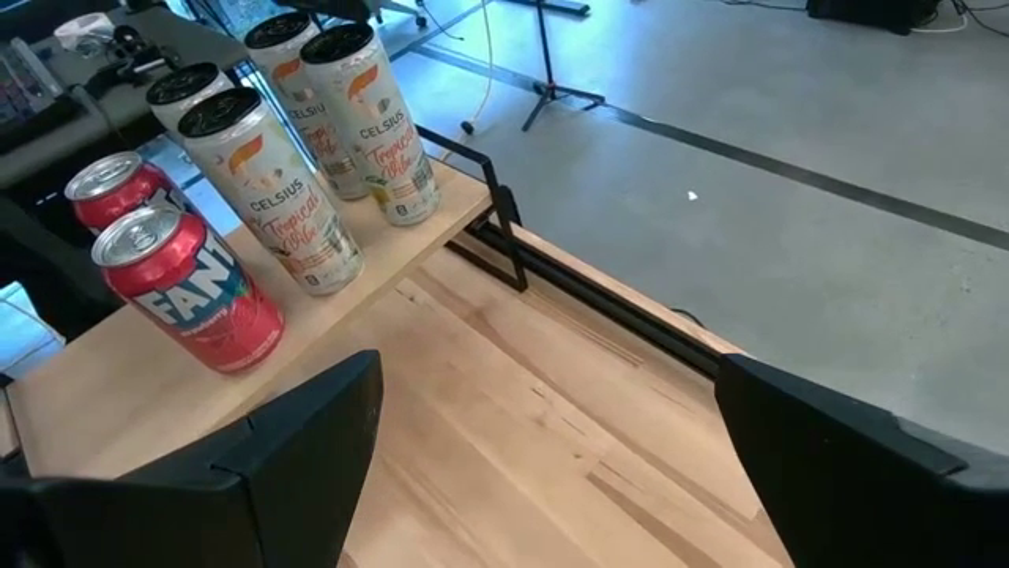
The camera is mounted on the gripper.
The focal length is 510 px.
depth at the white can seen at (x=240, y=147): 0.310 meters
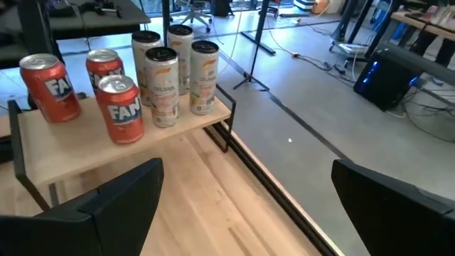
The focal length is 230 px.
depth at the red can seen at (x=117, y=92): 0.366 meters
